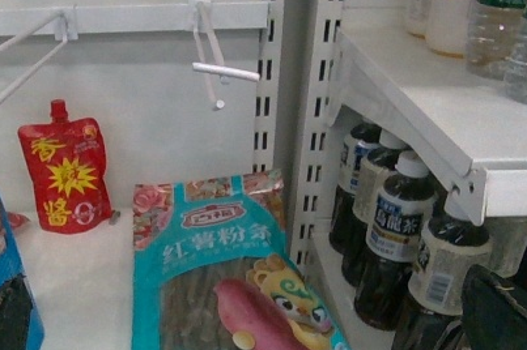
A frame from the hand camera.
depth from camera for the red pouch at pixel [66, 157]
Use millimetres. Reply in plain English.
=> The distance between the lens and the red pouch at pixel [66, 157] is 635 mm.
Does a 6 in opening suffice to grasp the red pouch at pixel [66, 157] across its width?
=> Yes
